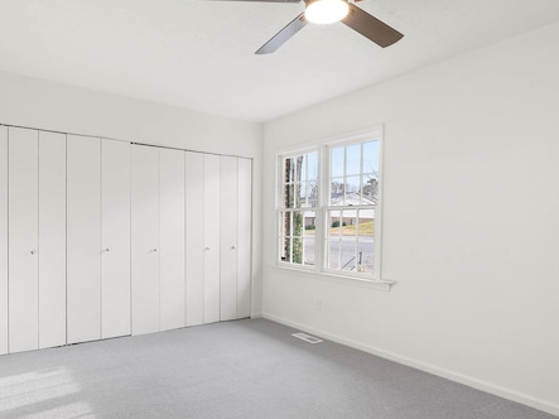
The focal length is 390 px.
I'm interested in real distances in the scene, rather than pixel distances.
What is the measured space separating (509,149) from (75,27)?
3390 millimetres

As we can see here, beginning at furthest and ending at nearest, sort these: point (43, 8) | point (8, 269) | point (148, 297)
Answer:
1. point (148, 297)
2. point (8, 269)
3. point (43, 8)

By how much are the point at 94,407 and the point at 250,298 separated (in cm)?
295

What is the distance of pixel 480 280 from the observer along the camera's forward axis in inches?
130

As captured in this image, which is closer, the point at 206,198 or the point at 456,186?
the point at 456,186

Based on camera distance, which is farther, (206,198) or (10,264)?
(206,198)

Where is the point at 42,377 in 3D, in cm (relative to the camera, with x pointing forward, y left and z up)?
(308, 196, -139)

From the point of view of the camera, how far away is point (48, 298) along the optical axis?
151 inches

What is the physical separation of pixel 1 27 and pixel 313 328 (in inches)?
163

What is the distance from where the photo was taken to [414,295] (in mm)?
3726

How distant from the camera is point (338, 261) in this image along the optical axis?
4535 mm

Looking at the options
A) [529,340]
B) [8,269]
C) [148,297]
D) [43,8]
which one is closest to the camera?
[43,8]

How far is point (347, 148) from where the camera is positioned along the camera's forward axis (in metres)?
4.50

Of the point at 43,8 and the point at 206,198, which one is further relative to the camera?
the point at 206,198

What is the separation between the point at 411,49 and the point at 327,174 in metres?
1.72

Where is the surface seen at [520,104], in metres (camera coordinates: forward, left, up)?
(3.13, -1.79, 0.79)

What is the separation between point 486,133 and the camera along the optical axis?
3.31 meters

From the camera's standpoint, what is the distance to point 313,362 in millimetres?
3663

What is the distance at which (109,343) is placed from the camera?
4031 millimetres

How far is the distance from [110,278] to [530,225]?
395 cm

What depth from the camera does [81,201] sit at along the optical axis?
159 inches

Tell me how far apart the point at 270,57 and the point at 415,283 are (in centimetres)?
240

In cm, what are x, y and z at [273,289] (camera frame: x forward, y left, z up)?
(536, 10, -109)
